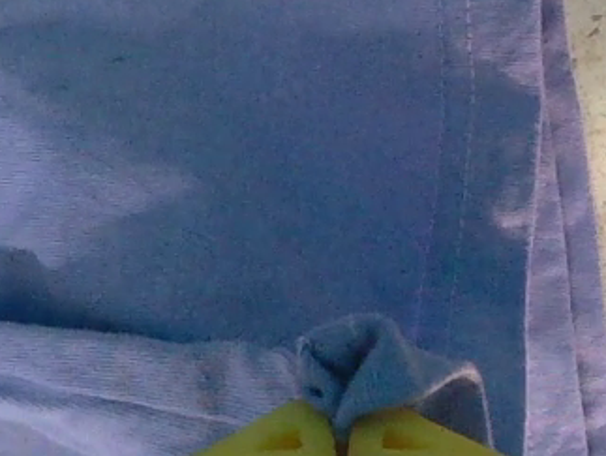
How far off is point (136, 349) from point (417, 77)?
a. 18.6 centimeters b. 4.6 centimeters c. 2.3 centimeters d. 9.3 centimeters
d. 9.3 centimeters

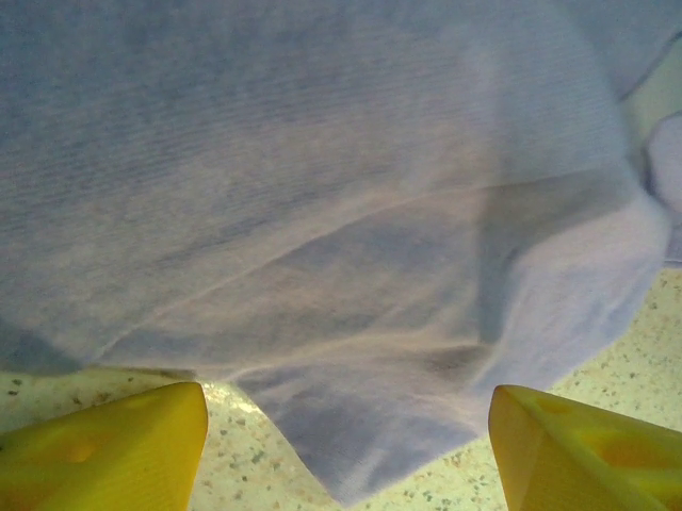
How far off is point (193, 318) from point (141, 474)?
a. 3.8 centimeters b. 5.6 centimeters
a. 3.8 centimeters

